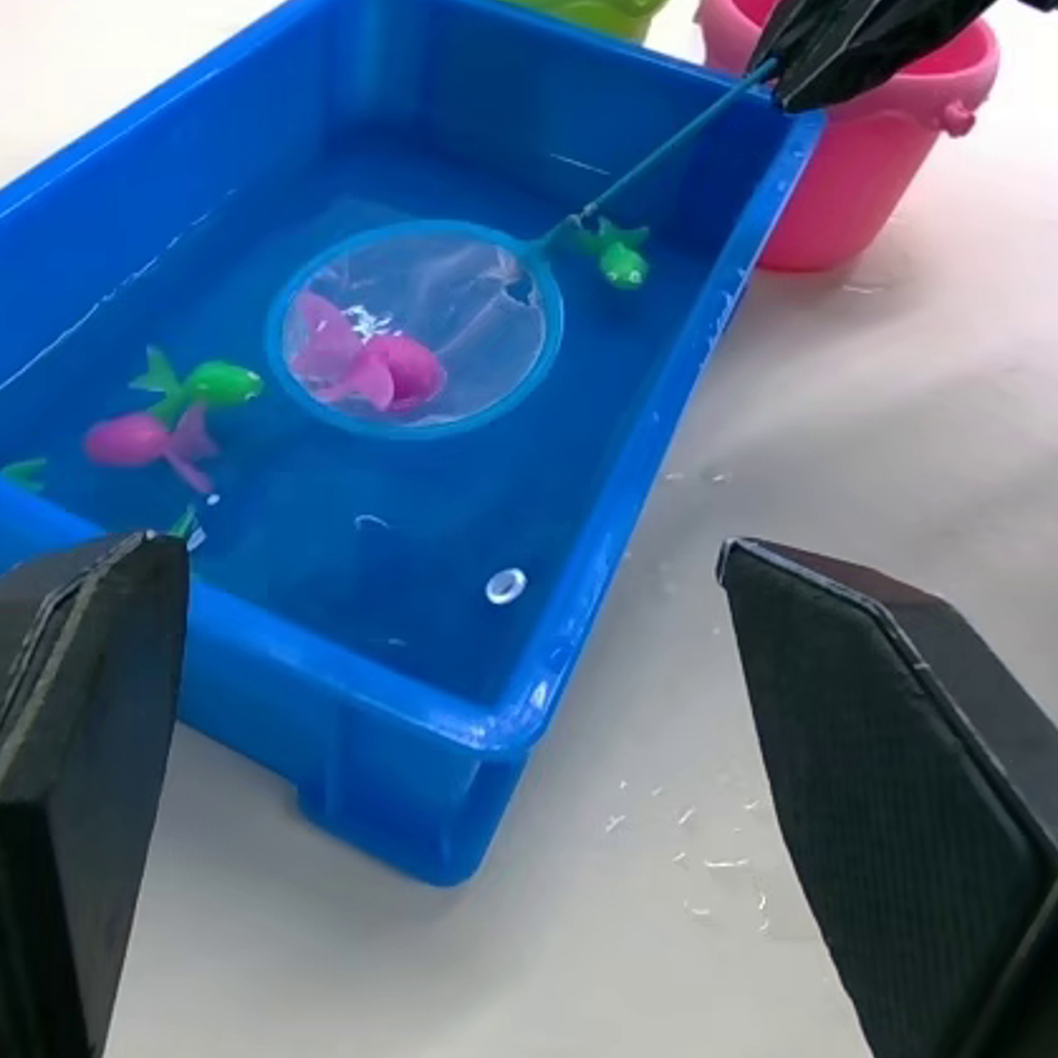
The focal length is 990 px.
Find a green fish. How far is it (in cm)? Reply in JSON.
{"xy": [218, 385], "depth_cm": 27.4}
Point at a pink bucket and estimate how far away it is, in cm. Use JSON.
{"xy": [879, 135], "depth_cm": 33.4}
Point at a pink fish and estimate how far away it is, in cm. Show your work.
Position in the image: (130, 443)
Endpoints: (84, 449), (215, 449)
Size in the image = 215 - 84 = 131 px
Physical size ≈ 3.5 cm
Depth = focal length * physical size / size in the image = 990 * 3.5 / 131 = 26.5 cm
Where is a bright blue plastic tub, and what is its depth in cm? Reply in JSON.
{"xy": [359, 665], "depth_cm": 17.8}
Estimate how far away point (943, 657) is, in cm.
6.8
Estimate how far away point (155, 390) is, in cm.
28.3
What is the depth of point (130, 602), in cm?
7.6
